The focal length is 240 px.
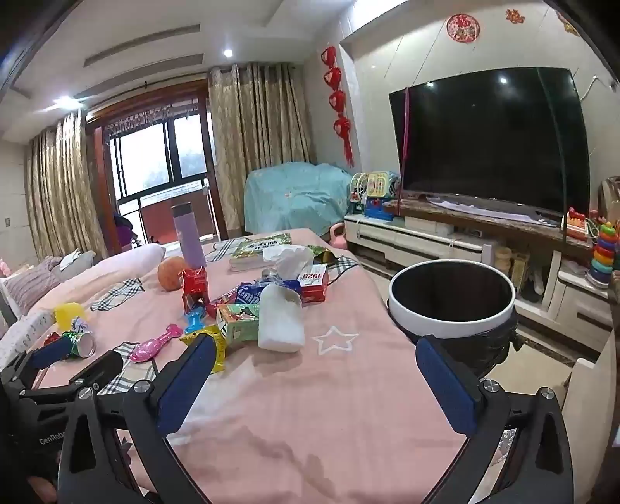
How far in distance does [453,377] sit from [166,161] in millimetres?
4330

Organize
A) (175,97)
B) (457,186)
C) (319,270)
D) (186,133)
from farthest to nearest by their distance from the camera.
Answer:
(186,133), (175,97), (457,186), (319,270)

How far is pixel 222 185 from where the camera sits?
91.19 inches

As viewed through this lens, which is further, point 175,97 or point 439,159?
point 175,97

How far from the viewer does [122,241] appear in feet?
8.098

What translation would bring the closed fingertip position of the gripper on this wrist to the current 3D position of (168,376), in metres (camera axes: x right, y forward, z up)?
(-0.054, -0.061, -0.004)

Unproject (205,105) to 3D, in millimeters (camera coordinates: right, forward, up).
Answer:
(-1245, 2049, 1832)

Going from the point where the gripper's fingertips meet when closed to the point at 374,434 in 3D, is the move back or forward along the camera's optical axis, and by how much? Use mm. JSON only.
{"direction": "forward", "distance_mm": 32}

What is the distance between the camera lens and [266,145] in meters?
2.377

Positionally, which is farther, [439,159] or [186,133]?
[186,133]

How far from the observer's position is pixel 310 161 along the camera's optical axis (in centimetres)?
265.4

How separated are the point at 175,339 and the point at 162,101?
3.085m

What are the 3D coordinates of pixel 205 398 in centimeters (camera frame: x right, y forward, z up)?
(-12.0, 21.3, -14.5)

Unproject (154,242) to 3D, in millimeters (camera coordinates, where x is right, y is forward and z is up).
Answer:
(-2595, 3227, 388)

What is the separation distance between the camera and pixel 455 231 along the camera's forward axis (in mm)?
1140

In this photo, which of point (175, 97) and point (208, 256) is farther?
point (175, 97)

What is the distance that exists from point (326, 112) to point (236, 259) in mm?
2288

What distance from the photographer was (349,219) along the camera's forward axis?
1805 millimetres

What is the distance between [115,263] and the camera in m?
1.403

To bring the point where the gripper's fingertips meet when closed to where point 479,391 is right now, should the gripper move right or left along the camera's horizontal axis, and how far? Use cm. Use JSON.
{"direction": "right", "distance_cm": 5.4}

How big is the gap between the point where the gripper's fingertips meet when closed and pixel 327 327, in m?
0.193

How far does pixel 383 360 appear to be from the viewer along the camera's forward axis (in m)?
0.240

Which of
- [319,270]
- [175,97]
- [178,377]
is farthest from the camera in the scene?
[175,97]

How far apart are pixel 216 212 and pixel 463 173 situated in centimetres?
243.0

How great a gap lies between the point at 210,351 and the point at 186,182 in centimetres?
415.4

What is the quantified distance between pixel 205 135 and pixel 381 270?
2.337 meters

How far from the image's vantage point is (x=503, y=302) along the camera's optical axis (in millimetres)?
274
